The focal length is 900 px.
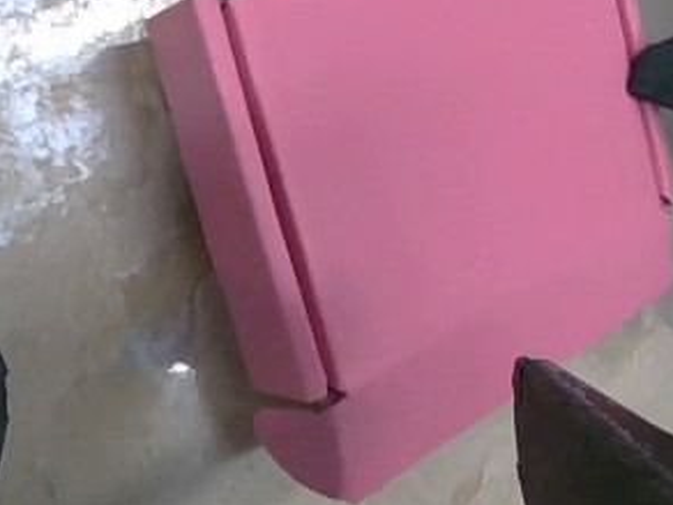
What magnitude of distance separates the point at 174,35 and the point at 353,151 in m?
0.042

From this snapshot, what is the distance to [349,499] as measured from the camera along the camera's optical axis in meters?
0.182

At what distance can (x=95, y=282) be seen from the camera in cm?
18.7

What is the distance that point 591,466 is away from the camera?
11.0 cm

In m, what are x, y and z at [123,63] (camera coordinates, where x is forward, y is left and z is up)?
(0.190, 0.046, 0.040)

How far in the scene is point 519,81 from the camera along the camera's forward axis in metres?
0.210

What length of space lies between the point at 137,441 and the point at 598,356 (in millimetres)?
141

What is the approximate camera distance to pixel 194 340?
199 mm

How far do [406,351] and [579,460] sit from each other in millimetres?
76

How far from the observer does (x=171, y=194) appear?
0.642 ft

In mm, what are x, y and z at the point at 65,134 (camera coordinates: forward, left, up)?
(183, 56, 24)

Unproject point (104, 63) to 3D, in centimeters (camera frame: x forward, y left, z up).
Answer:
(18.8, 4.9, 4.0)

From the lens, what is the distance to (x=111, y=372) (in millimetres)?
189

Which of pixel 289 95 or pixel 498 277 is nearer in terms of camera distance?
pixel 289 95

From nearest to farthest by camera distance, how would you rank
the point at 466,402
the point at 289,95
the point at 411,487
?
the point at 289,95 → the point at 466,402 → the point at 411,487

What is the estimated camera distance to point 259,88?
0.550 ft

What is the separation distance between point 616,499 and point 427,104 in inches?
4.27

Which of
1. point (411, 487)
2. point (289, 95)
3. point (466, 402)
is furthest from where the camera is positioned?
point (411, 487)

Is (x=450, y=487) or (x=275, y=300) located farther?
(x=450, y=487)

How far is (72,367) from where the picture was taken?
185 mm

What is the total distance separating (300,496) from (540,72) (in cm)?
11.6

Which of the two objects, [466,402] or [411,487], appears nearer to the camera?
[466,402]
